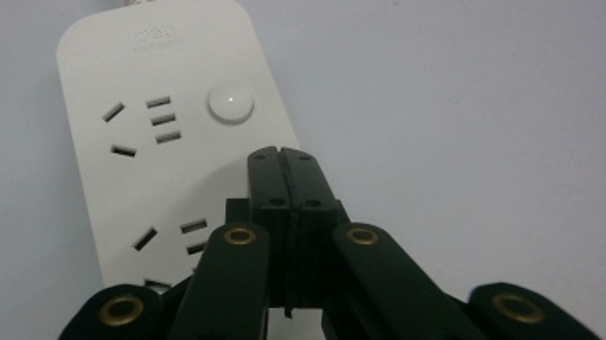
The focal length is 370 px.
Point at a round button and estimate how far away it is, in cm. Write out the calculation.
Pixel: (231, 101)
Edges: (209, 102), (253, 102)
Size in the image = 253 - 209 = 44 px
Actual size: about 1.4 cm
Distance = focal length * actual size / size in the image = 370 * 1.4 / 44 = 11.8 cm
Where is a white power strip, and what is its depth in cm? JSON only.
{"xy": [177, 108], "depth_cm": 11.6}
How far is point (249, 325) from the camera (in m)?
0.055
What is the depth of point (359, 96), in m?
0.161
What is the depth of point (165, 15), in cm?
12.6
